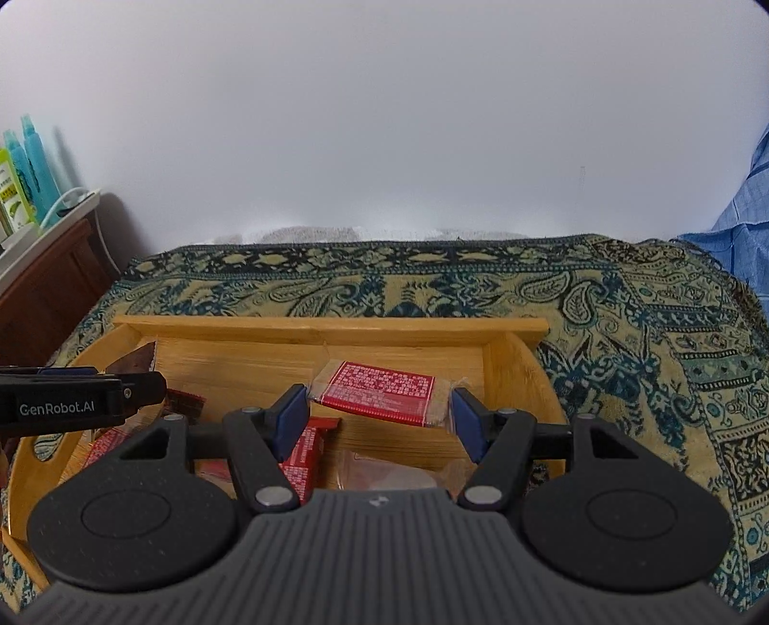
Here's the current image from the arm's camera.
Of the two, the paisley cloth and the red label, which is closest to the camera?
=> red label
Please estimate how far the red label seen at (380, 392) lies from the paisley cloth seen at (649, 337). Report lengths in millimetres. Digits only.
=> 223
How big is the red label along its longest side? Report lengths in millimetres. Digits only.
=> 44
